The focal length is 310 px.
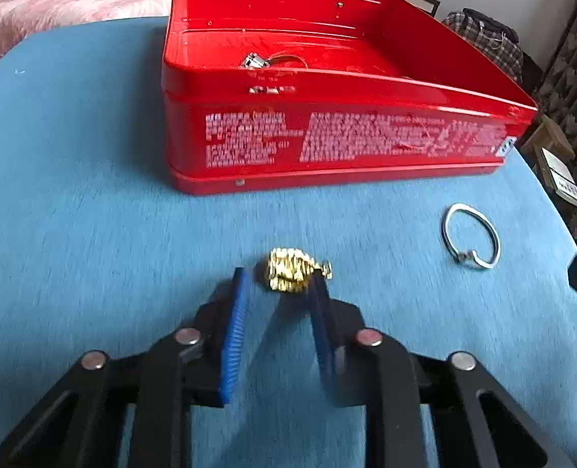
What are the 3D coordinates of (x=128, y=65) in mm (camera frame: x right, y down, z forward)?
(-133, -138, 208)

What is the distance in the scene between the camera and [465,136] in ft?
0.531

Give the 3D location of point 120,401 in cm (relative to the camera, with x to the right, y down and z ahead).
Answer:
(-4.2, 4.4, 6.3)

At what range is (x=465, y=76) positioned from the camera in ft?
0.727

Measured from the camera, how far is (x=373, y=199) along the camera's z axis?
0.554 feet

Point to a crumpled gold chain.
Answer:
(290,272)

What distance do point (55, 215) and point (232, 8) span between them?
0.260m

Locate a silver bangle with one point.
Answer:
(471, 237)

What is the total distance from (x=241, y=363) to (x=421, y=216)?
12.4 centimetres

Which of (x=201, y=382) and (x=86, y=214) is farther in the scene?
(x=86, y=214)

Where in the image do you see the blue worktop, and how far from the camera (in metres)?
(48, 201), 0.126 metres

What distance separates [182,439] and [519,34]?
263.7 centimetres

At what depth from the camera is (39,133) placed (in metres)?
0.150

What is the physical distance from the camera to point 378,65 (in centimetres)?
28.3

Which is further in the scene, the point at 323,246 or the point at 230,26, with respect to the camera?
the point at 230,26

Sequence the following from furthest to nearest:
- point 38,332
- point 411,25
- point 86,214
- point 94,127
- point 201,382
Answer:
1. point 411,25
2. point 94,127
3. point 86,214
4. point 38,332
5. point 201,382

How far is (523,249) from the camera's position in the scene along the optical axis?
0.563ft

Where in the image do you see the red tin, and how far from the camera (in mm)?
[328,145], 142 mm

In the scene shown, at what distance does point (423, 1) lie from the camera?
4.420ft

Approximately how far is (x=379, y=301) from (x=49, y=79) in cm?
29.7

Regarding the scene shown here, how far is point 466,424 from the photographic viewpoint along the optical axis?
0.049 m
